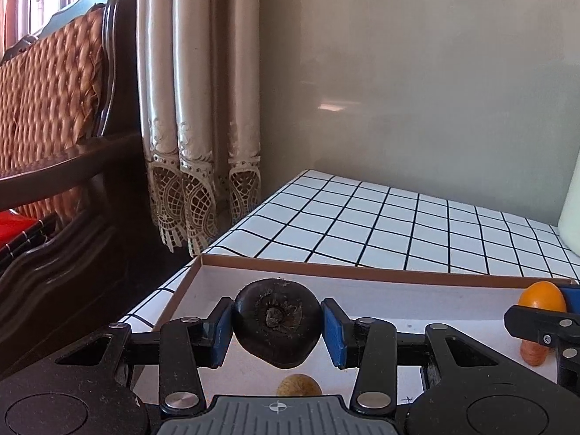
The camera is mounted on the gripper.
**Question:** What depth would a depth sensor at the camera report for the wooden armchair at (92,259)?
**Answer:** about 53.7 centimeters

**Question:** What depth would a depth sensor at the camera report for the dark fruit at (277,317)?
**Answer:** about 13.4 centimeters

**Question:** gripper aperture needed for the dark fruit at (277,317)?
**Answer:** about 4.0 centimeters

